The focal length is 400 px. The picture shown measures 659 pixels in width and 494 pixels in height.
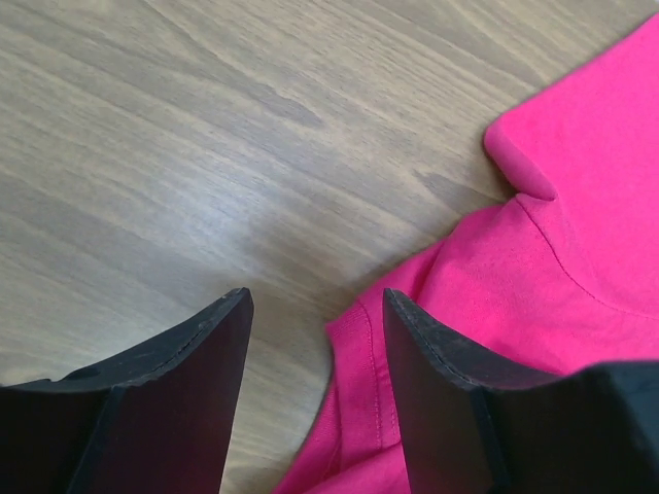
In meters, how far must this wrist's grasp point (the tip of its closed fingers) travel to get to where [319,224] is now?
0.050

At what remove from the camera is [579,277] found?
193mm

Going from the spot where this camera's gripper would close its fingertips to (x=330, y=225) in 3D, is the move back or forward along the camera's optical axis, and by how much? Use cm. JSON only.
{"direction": "forward", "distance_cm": 4.1}

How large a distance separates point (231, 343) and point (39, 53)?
158mm

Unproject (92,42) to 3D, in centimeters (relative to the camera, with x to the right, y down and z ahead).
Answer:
(-10.6, -9.3, 17.6)

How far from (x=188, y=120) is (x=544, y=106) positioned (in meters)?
0.173

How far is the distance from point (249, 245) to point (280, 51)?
0.298 ft

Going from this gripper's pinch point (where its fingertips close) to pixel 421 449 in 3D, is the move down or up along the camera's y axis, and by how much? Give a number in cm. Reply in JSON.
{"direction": "down", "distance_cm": 3.0}

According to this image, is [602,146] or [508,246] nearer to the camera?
[508,246]

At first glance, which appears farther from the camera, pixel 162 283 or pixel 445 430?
pixel 162 283

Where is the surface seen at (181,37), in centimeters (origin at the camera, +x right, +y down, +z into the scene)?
(-6.8, -9.7, 18.0)

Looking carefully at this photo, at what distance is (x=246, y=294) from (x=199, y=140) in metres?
0.082

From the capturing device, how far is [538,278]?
7.11 inches

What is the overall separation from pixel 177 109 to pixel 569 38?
19.7 centimetres

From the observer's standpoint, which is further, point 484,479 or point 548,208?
point 548,208

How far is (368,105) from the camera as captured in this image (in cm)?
19.1

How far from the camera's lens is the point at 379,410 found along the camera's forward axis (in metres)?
0.180

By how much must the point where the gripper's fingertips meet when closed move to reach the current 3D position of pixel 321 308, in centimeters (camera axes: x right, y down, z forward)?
(0.1, 1.0, 4.2)

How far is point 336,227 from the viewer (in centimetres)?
19.1

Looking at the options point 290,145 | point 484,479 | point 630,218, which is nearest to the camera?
point 484,479

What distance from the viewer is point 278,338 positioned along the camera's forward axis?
0.189m

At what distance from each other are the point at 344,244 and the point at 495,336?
8.6 centimetres

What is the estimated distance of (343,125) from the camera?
0.623 feet

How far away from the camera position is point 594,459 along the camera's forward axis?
0.123 feet

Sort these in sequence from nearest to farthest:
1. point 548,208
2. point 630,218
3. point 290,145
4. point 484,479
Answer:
point 484,479
point 548,208
point 290,145
point 630,218

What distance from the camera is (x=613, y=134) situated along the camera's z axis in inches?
8.11

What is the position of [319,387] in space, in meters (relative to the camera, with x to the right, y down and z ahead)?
(-0.006, 0.064, 0.192)
